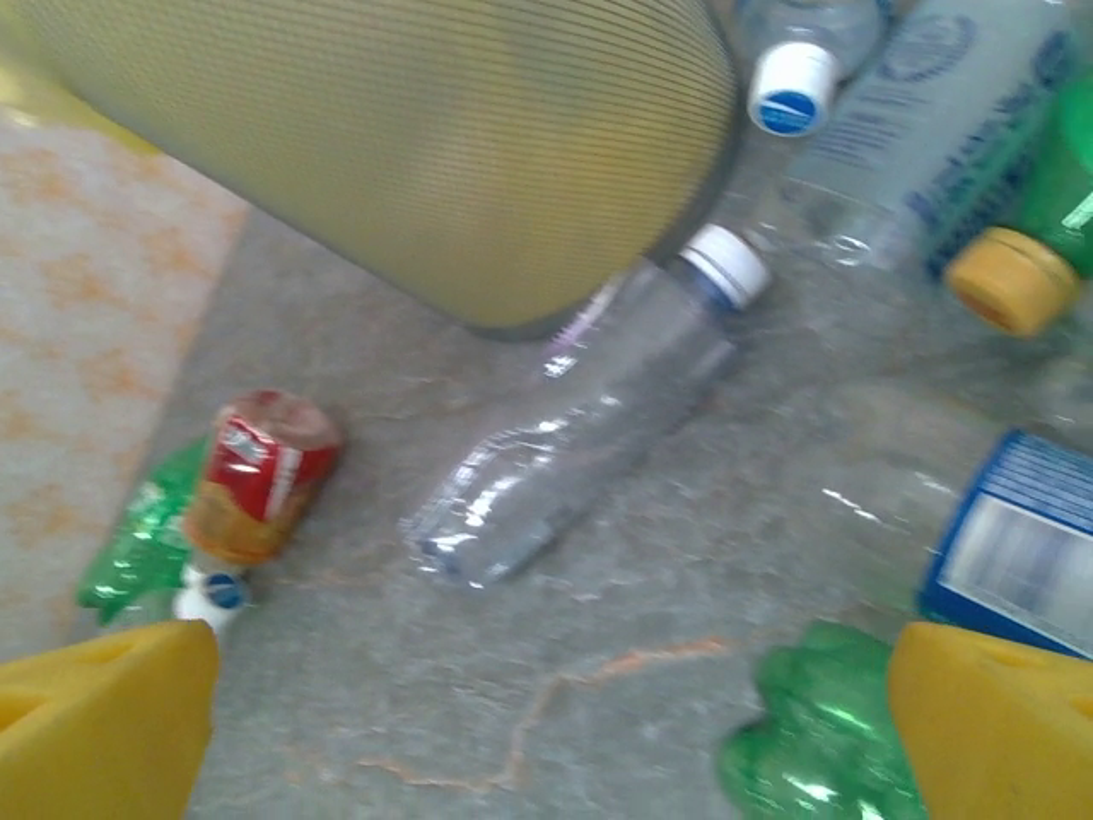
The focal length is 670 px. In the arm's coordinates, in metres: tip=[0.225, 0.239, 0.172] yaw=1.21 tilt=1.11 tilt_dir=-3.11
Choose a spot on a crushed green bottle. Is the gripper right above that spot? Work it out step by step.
Crushed green bottle: at (820, 752)
Going straight down, the gripper lands at: (820, 713)
Error right in the image ≈ -0.001 m
Error up in the image ≈ -0.009 m
Image right, in the arm's axes = (cos(yaw), sin(yaw)) = (cos(1.21), sin(1.21)) = (0.353, 0.936)
Image up, in the arm's axes = (-sin(yaw), cos(yaw)) = (-0.936, 0.353)
Move = error right * image right + error up * image up = -0.001 * (0.353, 0.936) + (-0.009) * (-0.936, 0.353) = (0.008, -0.004) m
Goal = tip + move = (0.225, 0.239) + (0.008, -0.004) = (0.233, 0.235) m
Distance to move = sqrt(0.008^2 + (-0.004)^2) = 0.009 m
Lined up (within 0.02 m)? 0.009 < 0.02, so yes
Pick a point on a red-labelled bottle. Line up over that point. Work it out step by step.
Red-labelled bottle: at (258, 470)
Going straight down, the gripper lands at: (820, 713)
Error right in the image ≈ -0.277 m
Error up in the image ≈ 0.136 m
Image right, in the arm's axes = (cos(yaw), sin(yaw)) = (cos(1.21), sin(1.21)) = (0.353, 0.936)
Image up, in the arm's axes = (-sin(yaw), cos(yaw)) = (-0.936, 0.353)
Move = error right * image right + error up * image up = -0.277 * (0.353, 0.936) + 0.136 * (-0.936, 0.353) = (-0.225, -0.211) m
Goal = tip + move = (0.225, 0.239) + (-0.225, -0.211) = (0.000, 0.028) m
Distance to move = sqrt((-0.225)^2 + (-0.211)^2) = 0.308 m
Lined up before the move (within 0.02 m)? 0.308 >= 0.02, so no
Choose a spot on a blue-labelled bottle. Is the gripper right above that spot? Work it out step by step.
Blue-labelled bottle: at (1017, 547)
Going straight down, the gripper lands at: (820, 713)
Error right in the image ≈ 0.054 m
Error up in the image ≈ 0.030 m
Image right, in the arm's axes = (cos(yaw), sin(yaw)) = (cos(1.21), sin(1.21)) = (0.353, 0.936)
Image up, in the arm's axes = (-sin(yaw), cos(yaw)) = (-0.936, 0.353)
Move = error right * image right + error up * image up = 0.054 * (0.353, 0.936) + 0.030 * (-0.936, 0.353) = (-0.009, 0.061) m
Goal = tip + move = (0.225, 0.239) + (-0.009, 0.061) = (0.216, 0.300) m
Distance to move = sqrt((-0.009)^2 + 0.061^2) = 0.062 m
Lined up (within 0.02 m)? 0.062 >= 0.02, so no
